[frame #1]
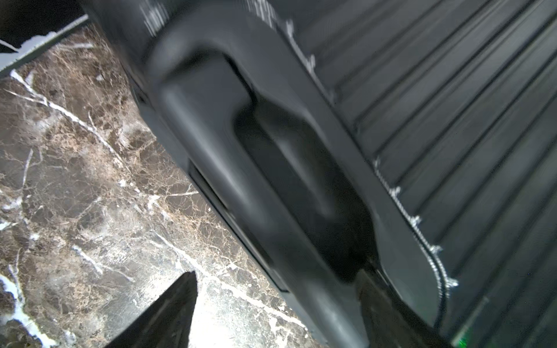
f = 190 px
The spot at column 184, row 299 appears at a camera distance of 3.3 in.
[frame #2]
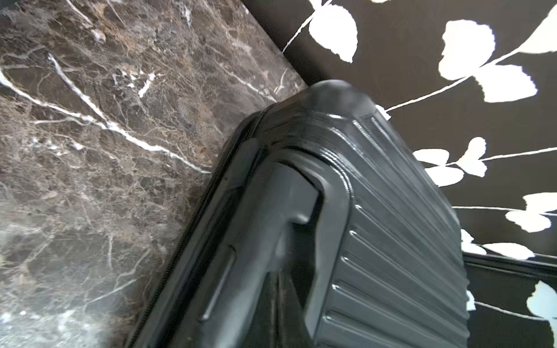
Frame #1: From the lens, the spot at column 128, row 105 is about 10.6 in away.
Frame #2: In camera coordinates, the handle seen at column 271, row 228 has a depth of 5.0 in.
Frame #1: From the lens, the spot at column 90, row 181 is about 9.8 in away.
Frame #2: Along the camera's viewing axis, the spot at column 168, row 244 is 10.4 in out.
